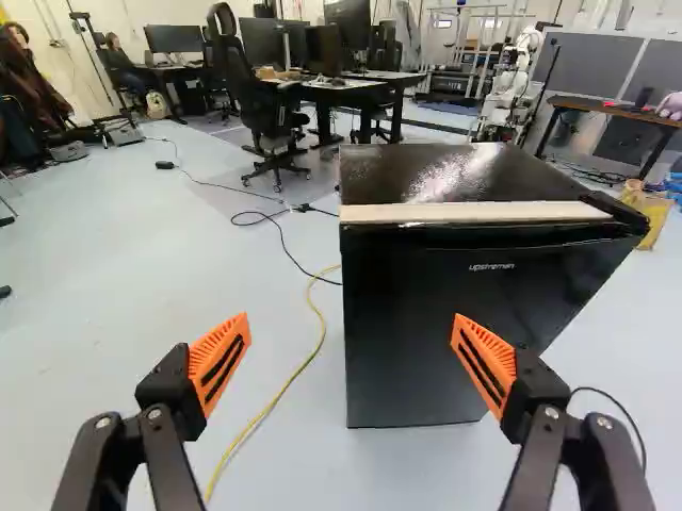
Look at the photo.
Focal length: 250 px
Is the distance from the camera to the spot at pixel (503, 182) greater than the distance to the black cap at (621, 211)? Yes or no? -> yes
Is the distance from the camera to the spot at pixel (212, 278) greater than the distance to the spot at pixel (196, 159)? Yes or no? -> no
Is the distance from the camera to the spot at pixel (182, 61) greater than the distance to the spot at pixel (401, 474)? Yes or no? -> yes
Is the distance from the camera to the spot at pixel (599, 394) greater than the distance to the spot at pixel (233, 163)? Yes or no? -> no
